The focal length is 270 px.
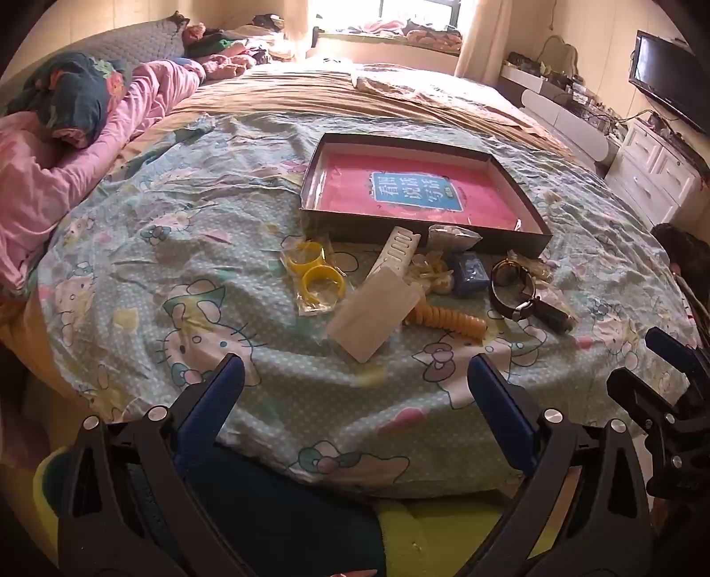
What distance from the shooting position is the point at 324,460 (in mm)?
169

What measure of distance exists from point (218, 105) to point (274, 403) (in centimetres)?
90.1

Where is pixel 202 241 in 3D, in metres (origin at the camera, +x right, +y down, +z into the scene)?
(-0.160, -0.044, 0.254)

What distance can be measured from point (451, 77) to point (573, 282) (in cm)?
162.4

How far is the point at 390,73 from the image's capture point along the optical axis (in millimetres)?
1141

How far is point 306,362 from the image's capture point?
19.5cm

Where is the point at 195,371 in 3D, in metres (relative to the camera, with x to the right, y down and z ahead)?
(-0.128, 0.071, 0.187)

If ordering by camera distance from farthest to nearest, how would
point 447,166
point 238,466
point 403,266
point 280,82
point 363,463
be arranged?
point 280,82 → point 447,166 → point 403,266 → point 363,463 → point 238,466

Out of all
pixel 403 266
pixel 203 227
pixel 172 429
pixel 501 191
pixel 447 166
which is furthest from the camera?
pixel 447 166

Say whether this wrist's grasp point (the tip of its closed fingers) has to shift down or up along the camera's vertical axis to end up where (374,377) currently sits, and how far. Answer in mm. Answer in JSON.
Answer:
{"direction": "down", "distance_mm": 33}

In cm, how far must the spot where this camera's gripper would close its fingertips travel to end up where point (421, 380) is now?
8.7

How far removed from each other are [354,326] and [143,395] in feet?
0.61

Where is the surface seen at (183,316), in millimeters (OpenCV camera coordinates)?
(-152, 29, 207)

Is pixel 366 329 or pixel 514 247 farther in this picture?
pixel 514 247

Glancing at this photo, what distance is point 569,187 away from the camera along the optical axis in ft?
1.50

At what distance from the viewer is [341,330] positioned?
0.20 metres

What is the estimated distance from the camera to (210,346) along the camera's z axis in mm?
194

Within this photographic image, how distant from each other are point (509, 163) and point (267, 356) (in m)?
0.59

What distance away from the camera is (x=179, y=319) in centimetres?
20.6

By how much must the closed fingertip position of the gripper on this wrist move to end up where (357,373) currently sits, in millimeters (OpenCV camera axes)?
(2, 31, 62)

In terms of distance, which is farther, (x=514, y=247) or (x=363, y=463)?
(x=514, y=247)

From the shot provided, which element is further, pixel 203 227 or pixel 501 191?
pixel 501 191

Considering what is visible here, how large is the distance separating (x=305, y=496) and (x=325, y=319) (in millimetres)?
144

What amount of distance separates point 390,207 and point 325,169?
0.13 m

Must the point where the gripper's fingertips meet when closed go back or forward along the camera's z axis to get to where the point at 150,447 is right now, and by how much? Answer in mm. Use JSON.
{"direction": "back", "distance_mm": 83}

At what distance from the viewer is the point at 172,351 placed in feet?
0.63

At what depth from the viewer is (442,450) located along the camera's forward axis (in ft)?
0.58
